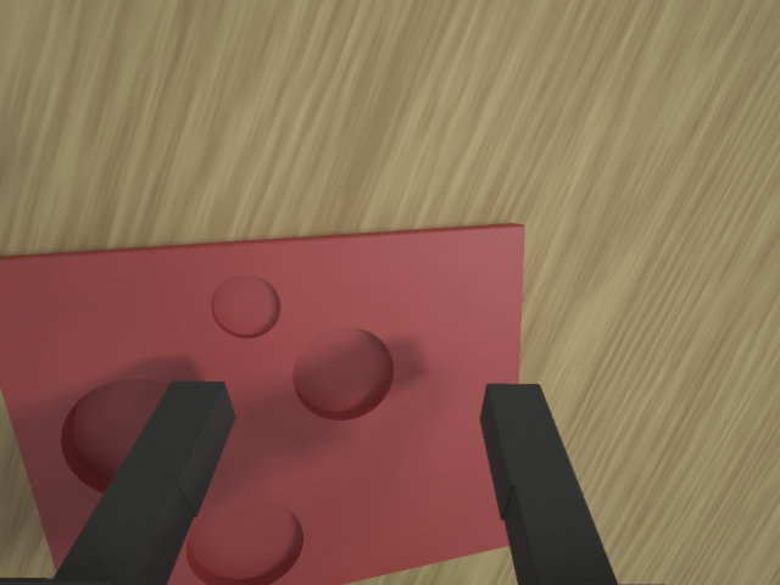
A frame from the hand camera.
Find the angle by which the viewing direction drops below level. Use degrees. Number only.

72

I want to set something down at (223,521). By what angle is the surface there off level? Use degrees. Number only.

0

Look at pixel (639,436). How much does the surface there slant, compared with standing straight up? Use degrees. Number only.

90

